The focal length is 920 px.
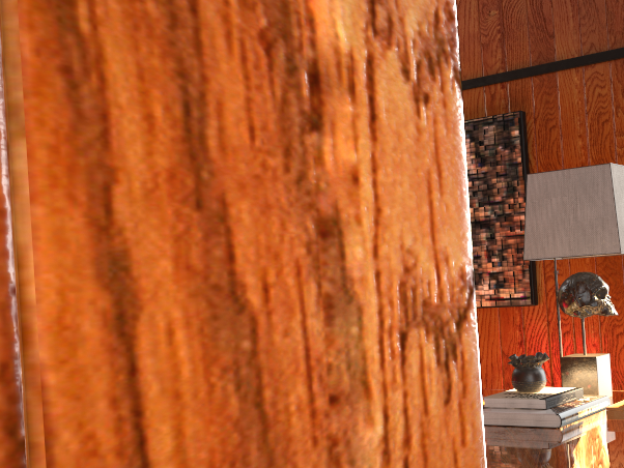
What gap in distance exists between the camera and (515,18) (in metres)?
4.17

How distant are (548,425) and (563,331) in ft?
5.49

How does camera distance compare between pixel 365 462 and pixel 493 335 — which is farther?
pixel 493 335

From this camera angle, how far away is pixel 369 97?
0.75 feet

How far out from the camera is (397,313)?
0.23 m

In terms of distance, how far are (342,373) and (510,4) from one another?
4.21m

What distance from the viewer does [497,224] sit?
163 inches

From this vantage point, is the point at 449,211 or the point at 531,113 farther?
the point at 531,113

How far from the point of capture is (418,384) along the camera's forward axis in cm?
23

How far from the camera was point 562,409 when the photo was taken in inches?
96.9

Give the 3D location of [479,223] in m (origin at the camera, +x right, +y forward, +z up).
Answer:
(0.77, 4.21, 0.05)

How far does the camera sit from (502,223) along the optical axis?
414 cm

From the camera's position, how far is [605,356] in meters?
2.91

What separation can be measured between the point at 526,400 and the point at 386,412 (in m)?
2.40

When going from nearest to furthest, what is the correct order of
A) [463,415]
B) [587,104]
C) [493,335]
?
[463,415] < [587,104] < [493,335]

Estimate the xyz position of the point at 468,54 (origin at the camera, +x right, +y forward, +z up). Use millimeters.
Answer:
(730, 4316, 838)

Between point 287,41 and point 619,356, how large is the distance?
3.92 metres

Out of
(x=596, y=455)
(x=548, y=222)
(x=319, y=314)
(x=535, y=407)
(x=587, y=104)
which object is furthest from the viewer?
(x=587, y=104)

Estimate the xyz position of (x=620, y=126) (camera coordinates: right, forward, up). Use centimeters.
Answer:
(130, 387, 45)

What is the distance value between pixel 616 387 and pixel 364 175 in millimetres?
3915

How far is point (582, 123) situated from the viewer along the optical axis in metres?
3.97

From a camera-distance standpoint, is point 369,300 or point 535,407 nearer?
point 369,300
